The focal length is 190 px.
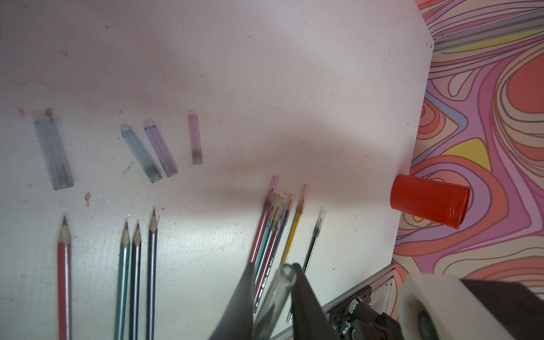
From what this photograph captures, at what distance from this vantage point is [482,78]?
0.56 m

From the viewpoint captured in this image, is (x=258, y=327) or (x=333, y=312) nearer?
(x=258, y=327)

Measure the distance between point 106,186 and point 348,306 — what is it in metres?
0.55

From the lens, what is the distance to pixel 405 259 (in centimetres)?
66.6

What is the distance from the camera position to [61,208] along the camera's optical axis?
146 millimetres

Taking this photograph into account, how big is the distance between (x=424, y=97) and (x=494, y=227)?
39.7 centimetres

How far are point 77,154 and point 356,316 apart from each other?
591 millimetres

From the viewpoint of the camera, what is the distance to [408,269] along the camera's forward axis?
0.66 metres

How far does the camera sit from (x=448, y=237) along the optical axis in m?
0.58

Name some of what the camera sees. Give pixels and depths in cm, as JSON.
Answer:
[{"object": "red cup", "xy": [428, 203], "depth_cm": 49.2}]

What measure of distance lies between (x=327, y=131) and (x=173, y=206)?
0.26 metres

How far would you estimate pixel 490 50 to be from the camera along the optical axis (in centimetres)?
55.4

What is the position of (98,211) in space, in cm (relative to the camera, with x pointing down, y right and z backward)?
(3.5, -14.7, -15.9)

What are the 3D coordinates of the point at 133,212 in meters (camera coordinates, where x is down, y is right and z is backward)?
(0.039, -0.129, -0.175)

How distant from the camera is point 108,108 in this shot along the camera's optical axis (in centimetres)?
15.4

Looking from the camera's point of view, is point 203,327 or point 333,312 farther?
point 333,312

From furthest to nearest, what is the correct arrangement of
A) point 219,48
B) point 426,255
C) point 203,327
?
point 426,255 → point 203,327 → point 219,48

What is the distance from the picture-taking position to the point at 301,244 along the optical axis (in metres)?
0.34
